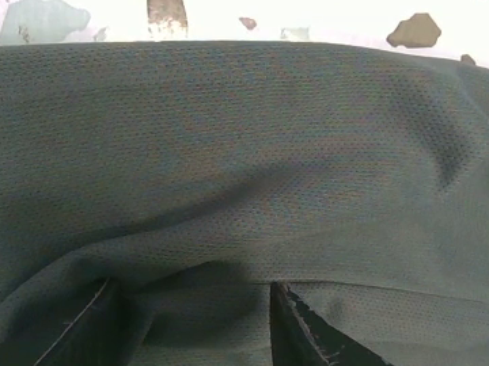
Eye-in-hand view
Input: How far are the tips of the gripper jaws from the grey cloth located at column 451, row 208?
Output: around 9 centimeters
